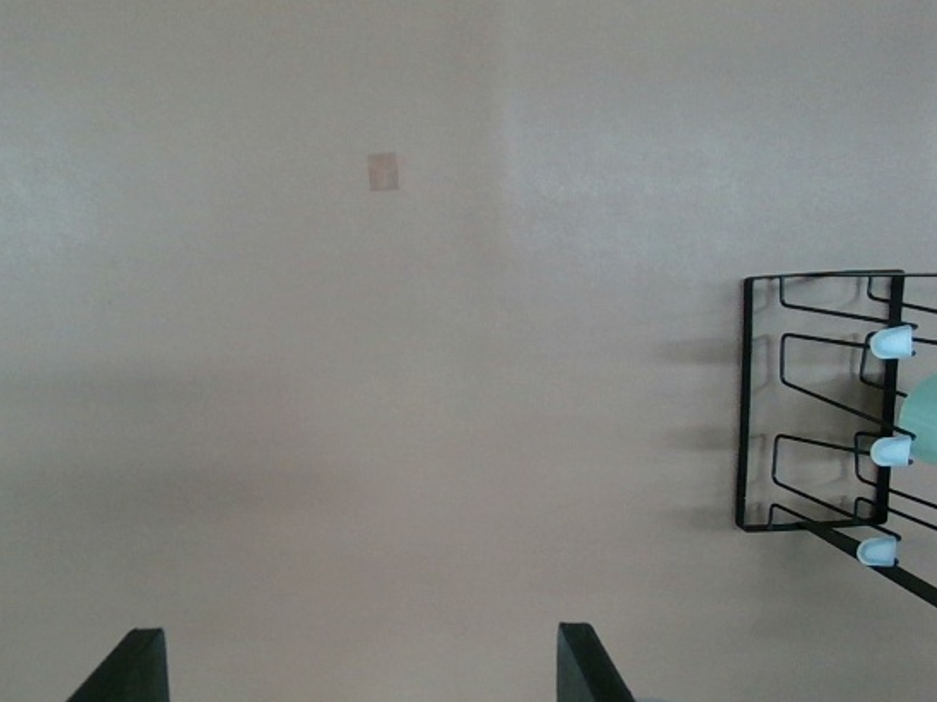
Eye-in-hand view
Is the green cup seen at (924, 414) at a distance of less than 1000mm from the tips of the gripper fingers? Yes.
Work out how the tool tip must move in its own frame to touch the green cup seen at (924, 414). 338mm right, 23mm up and 256mm forward.
